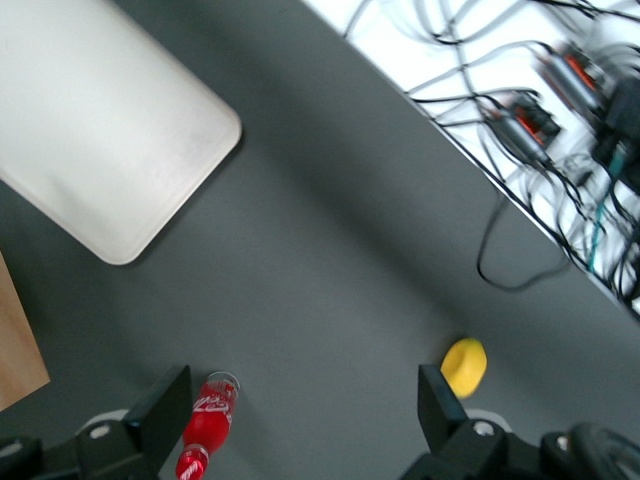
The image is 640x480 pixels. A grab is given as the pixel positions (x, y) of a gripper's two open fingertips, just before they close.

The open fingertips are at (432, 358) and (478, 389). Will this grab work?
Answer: Yes

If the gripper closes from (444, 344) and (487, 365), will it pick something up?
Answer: Yes

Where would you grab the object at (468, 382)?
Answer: [[444, 382], [484, 339]]

